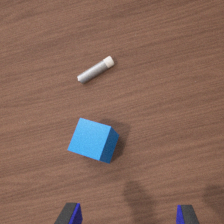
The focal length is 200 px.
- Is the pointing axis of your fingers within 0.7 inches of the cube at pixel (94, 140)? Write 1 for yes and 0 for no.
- 0
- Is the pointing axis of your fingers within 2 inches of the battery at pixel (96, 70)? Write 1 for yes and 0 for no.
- 0
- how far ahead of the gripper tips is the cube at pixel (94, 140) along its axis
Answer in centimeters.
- 5.9 centimeters.
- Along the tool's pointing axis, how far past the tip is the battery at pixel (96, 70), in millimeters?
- Around 131 millimeters forward.
